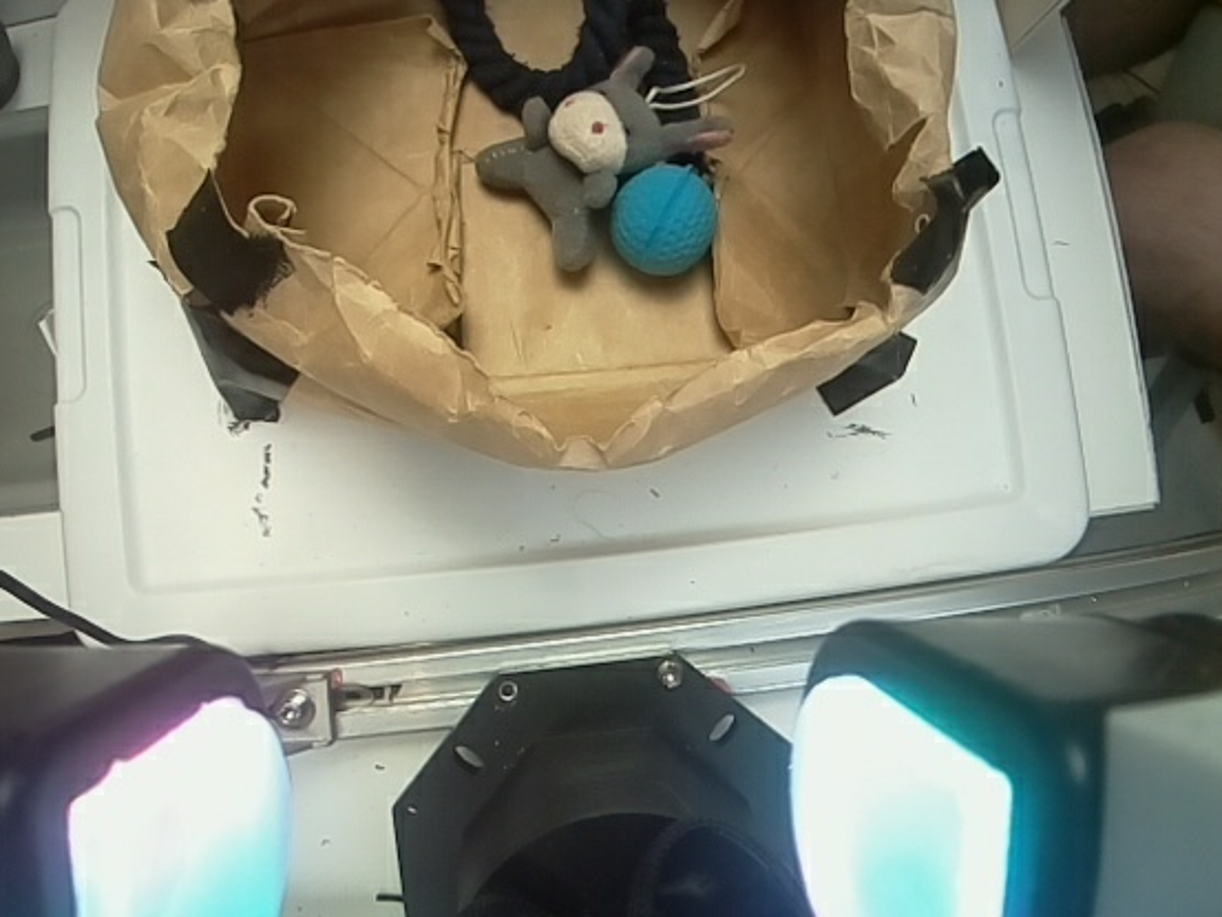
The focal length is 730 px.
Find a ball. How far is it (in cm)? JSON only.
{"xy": [666, 208], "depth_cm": 26.0}
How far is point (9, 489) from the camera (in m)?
0.328
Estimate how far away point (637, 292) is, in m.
0.287
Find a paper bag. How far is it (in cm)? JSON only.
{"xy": [292, 120], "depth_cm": 29.6}
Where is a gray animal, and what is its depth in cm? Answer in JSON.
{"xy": [573, 157], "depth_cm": 25.7}
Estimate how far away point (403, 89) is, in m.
0.294
